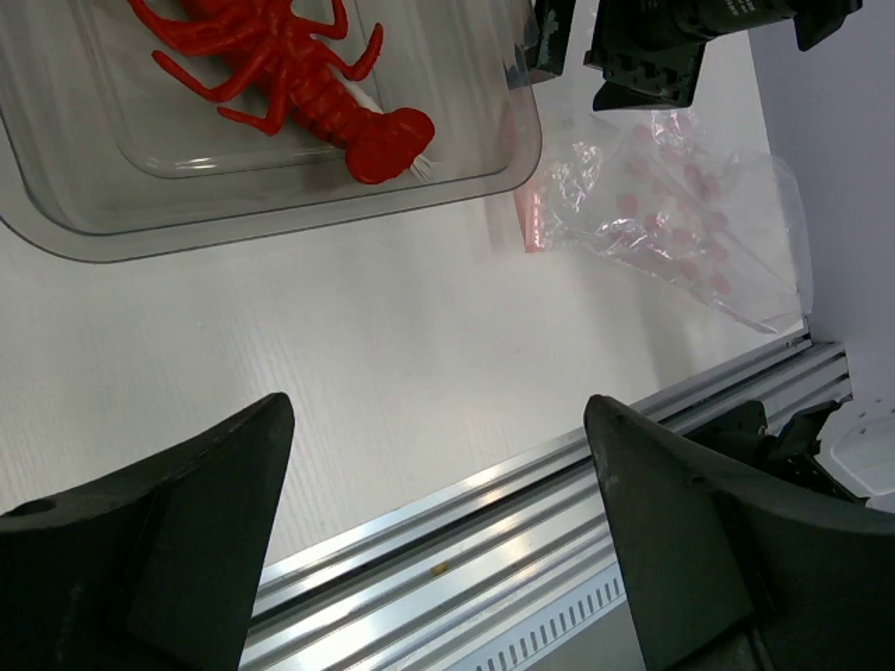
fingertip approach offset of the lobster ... 25.7 cm.
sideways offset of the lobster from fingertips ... Left by 10.6 cm.
